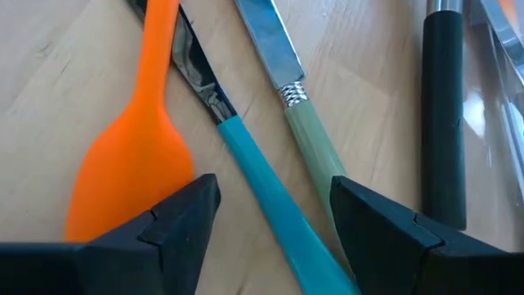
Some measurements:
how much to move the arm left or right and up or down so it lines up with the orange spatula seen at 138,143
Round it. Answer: 4 cm to the left, then 2 cm up
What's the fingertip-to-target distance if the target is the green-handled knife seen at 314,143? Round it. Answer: About 2 cm
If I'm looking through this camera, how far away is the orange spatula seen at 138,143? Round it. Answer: About 9 cm
